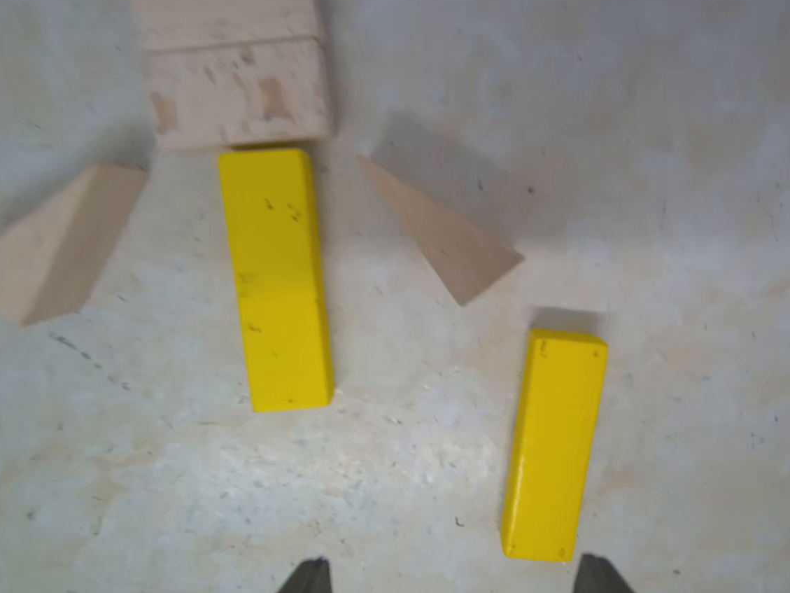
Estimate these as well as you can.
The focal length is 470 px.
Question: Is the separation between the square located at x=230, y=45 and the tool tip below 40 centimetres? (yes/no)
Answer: Yes.

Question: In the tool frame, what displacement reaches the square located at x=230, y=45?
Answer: Left 7.7 centimetres; up 8.5 centimetres; forward 11.1 centimetres.

